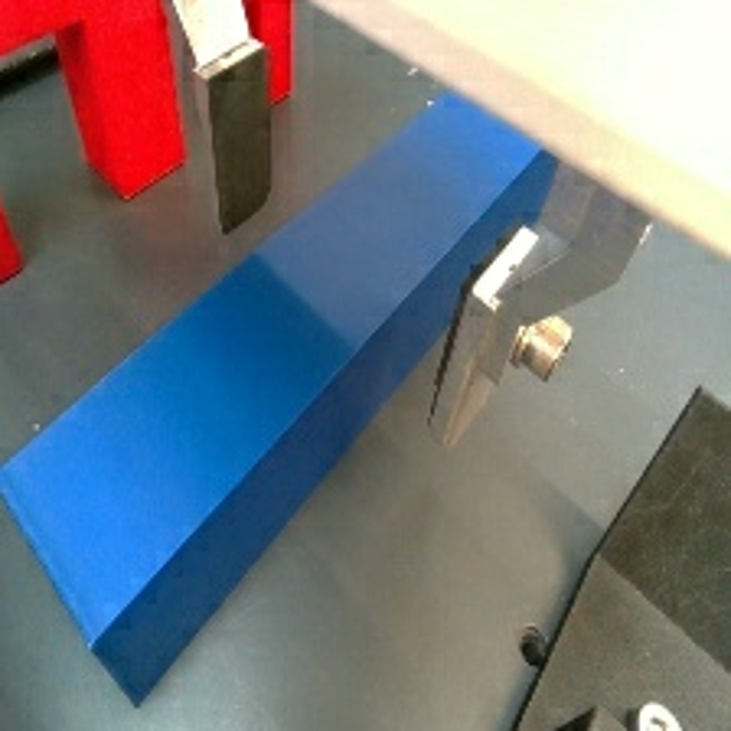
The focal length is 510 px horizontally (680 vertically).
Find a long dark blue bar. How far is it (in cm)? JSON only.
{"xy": [158, 491], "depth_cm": 10.4}
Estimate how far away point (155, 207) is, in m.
0.20
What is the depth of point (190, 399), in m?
0.12
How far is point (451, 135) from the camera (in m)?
0.17
